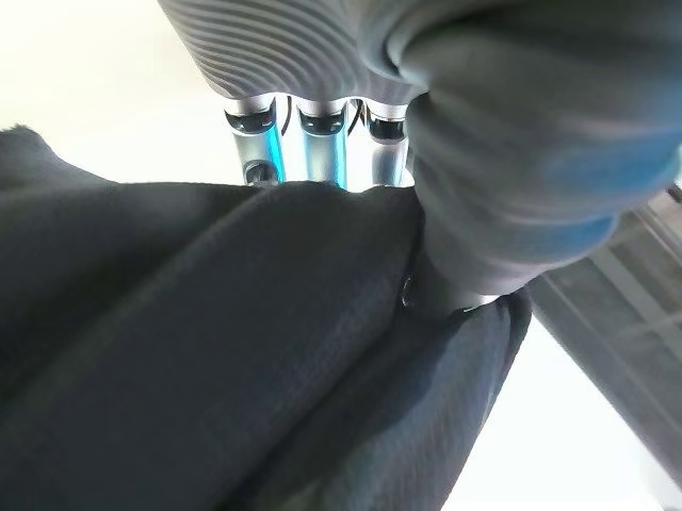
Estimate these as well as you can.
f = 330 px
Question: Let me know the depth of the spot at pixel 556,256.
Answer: 55 mm.

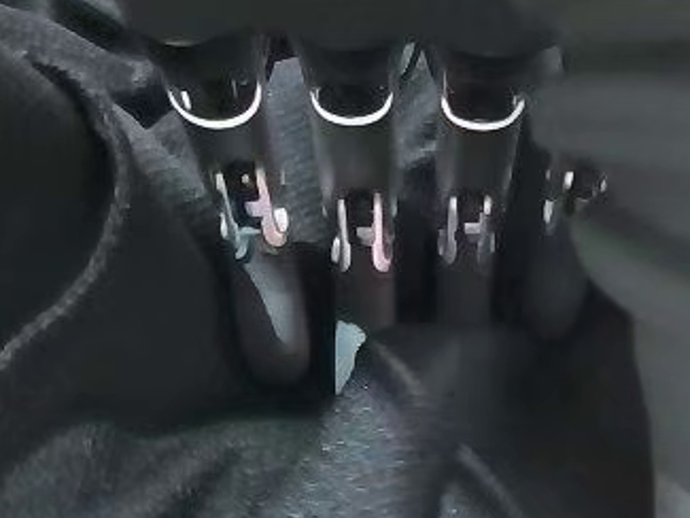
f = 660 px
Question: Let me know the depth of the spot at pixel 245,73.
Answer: 95 mm.

